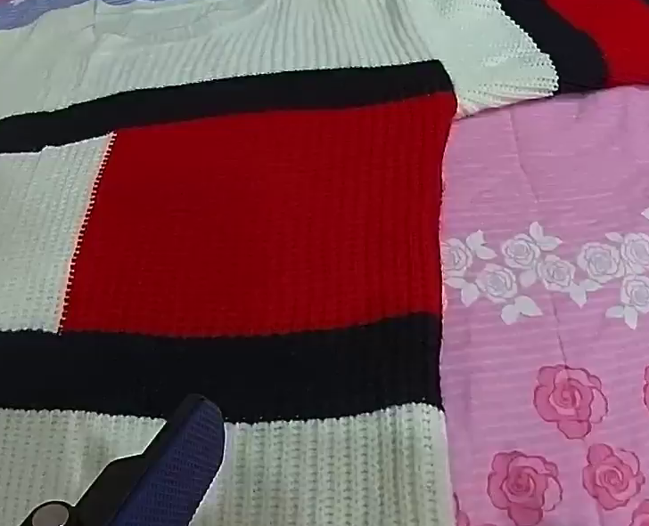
Straight-line distance, the surface at (324, 301) to the surface at (487, 133): 17.3 cm.
The surface at (430, 62) has a depth from the camera of 36.1 cm.
The direct distance between the surface at (429, 506) and the surface at (492, 231) works out to 16.1 cm.
